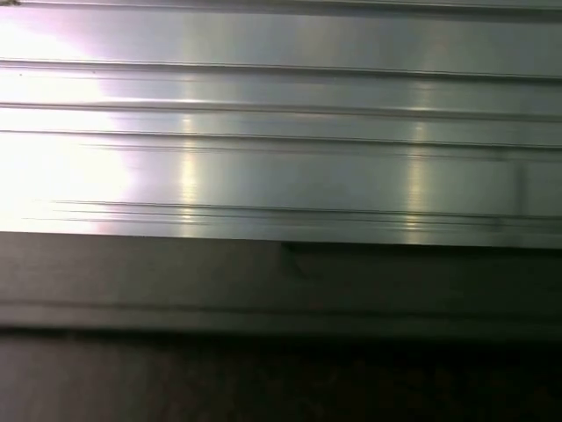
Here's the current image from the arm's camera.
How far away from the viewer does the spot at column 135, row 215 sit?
~0.218 m

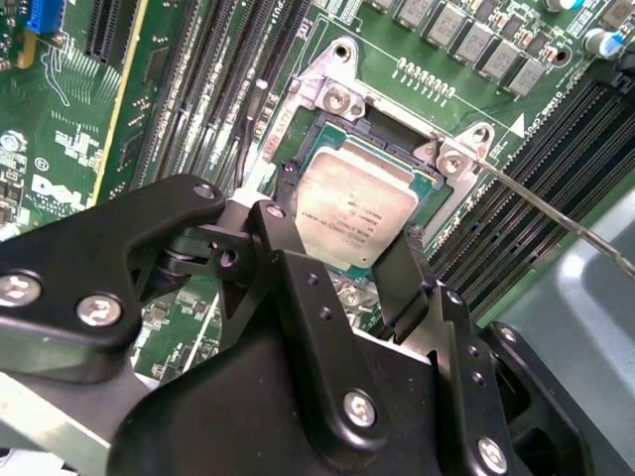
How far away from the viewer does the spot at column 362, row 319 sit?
~0.185 m

